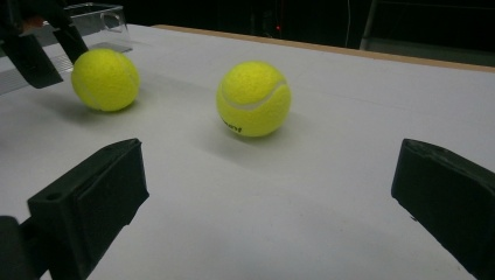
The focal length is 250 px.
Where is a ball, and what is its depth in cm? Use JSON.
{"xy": [253, 91], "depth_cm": 19.7}
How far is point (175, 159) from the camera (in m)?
0.22
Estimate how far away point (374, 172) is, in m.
0.20
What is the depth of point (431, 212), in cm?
7.6
